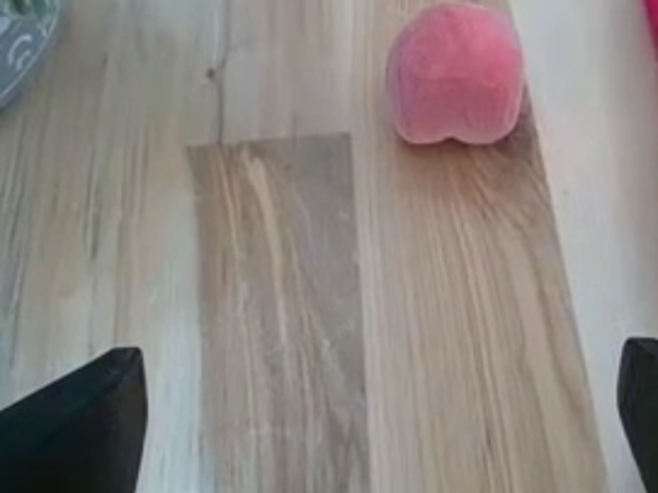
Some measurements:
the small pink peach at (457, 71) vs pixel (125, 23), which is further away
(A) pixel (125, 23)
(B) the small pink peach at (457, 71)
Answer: A
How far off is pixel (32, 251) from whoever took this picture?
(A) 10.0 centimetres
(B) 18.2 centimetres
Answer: B
